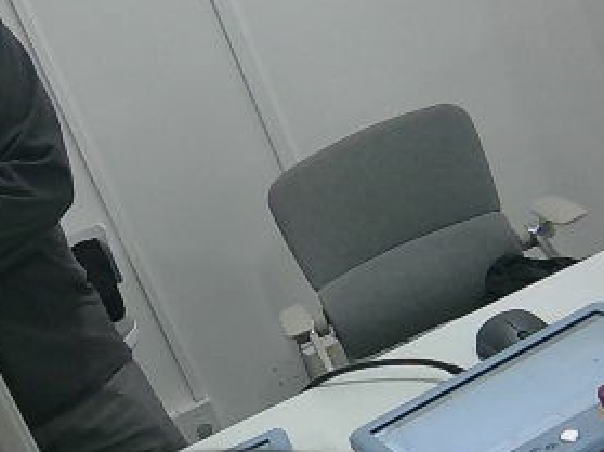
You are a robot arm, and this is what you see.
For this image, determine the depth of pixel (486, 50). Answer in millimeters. 2566 millimeters, roughly.
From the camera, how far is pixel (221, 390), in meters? Roughly 2.46 meters.
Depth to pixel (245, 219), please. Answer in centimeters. Depth: 245 centimeters.
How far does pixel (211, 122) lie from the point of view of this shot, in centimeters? That's 240 centimeters.
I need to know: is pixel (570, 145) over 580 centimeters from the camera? No.
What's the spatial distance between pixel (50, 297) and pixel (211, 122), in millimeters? 1052 millimeters
